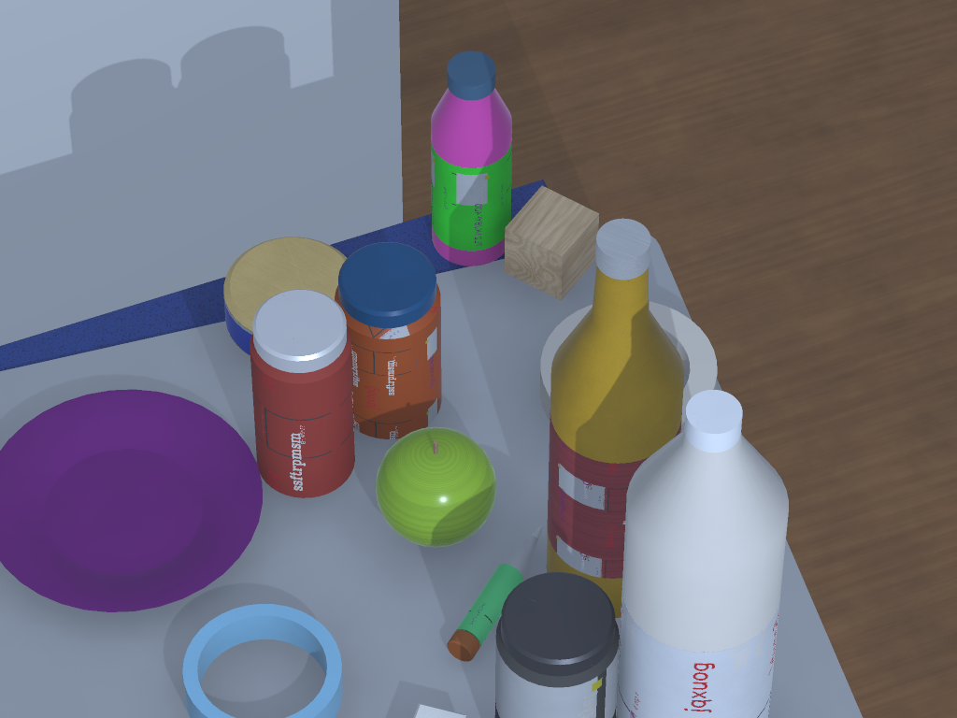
Q: The marker @ (491, 602) is how far from the camera?
A: 2.48 metres
Q: Is the plate @ (125, 500) less than 3.7 metres from the camera? Write 1 for yes and 0 for no.
A: 1
Q: How far are the marker @ (491, 602) and the bottle @ (608, 411) from each other?
A: 0.19 metres
Q: Find the distance between the bottle @ (608, 411) and the camera.
A: 2.35 metres
Q: Which of these is closer to the viewer: the surface at (764, 35) or the surface at (580, 705)?
A: The surface at (580, 705)
Q: Depth reading at the surface at (199, 513)?
A: 2.54 metres
Q: How distant is the surface at (199, 513) from the plate @ (125, 500)?
A: 0.05 metres
Q: The surface at (271, 248) — depth?
A: 2.63 metres
